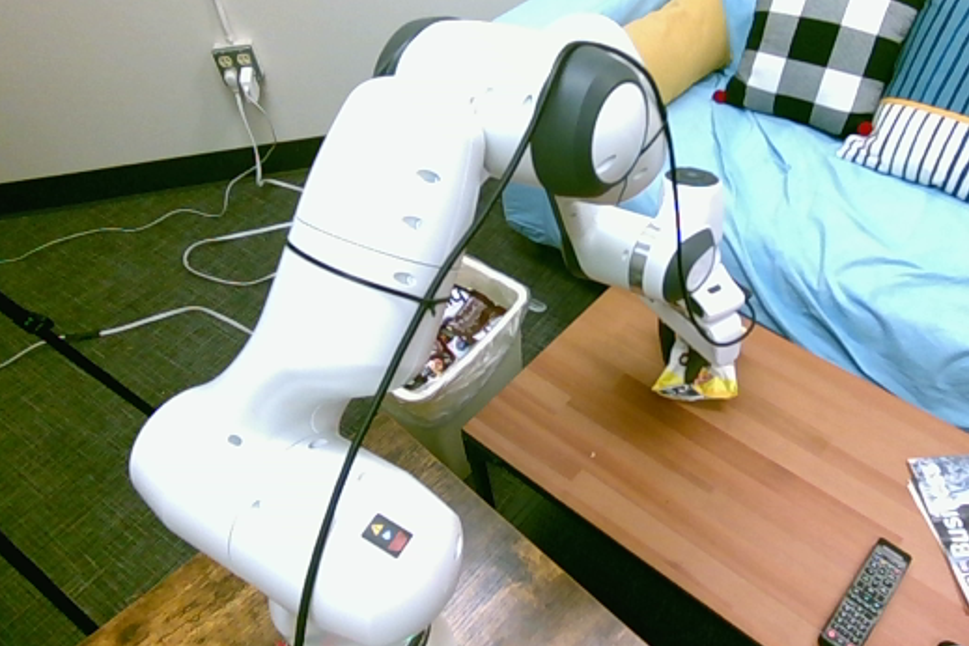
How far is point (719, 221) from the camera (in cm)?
93.6
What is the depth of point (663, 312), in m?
1.078
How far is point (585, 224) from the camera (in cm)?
85.9
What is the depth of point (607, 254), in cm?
88.9
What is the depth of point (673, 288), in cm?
86.7
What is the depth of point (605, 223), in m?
0.896
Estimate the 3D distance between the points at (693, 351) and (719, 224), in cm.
20.7
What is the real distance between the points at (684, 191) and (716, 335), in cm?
19.9
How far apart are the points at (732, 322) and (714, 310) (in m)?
0.040
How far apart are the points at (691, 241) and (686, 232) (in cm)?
1.4
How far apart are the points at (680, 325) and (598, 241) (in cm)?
22.5
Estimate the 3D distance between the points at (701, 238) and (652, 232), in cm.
5.8
